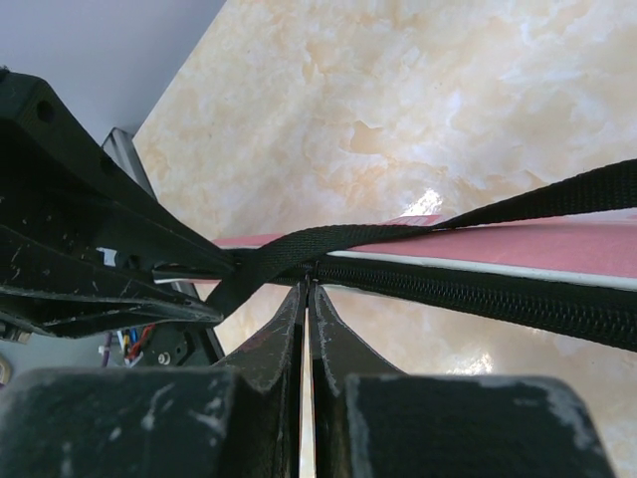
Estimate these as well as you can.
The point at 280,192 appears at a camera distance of 39.0 cm.
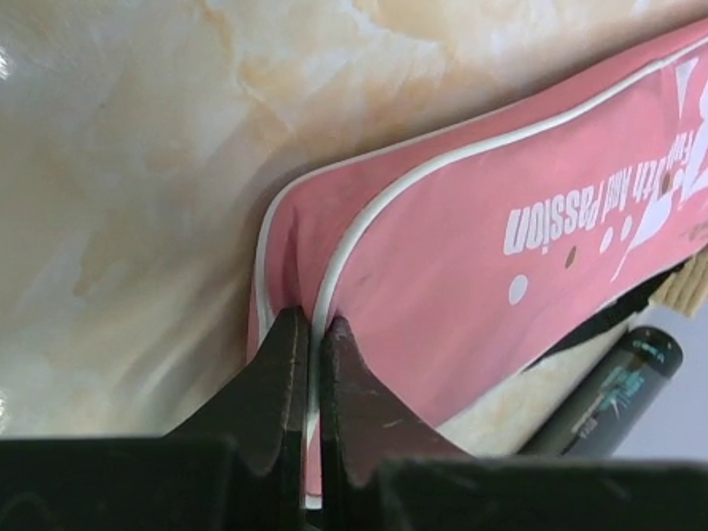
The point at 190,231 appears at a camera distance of 14.0 cm.
